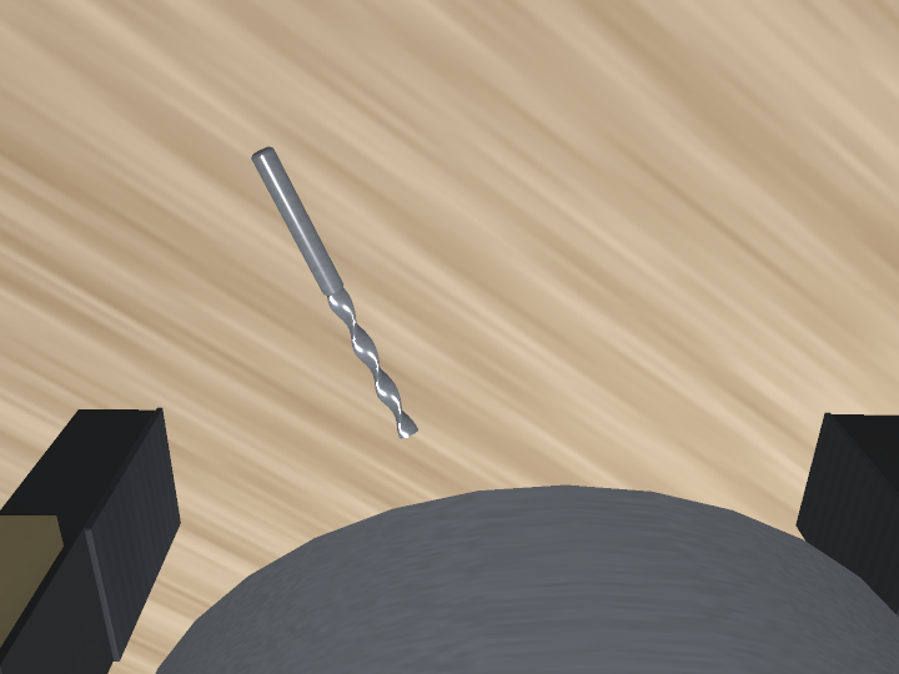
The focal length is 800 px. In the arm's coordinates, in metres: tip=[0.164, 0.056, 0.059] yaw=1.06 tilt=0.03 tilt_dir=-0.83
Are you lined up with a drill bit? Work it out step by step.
Drill bit: at (327, 278)
Where the gripper would land: (478, 305)
Offset right in the image ≈ -0.033 m
Offset up in the image ≈ 0.008 m
Image right, in the arm's axes = (cos(yaw), sin(yaw)) = (cos(1.06), sin(1.06)) = (0.489, 0.872)
Image up, in the arm's axes = (-sin(yaw), cos(yaw)) = (-0.872, 0.489)
Move = offset right × image right + offset up × image up = -0.033 × (0.489, 0.872) + 0.008 × (-0.872, 0.489) = (-0.023, -0.025) m
Goal = tip + move = (0.164, 0.056) + (-0.023, -0.025) = (0.141, 0.031) m
Length of the move = √((-0.023)² + (-0.025)²) = 0.034 m
Lined up (within 0.02 m)? 0.034 ≥ 0.02, so no
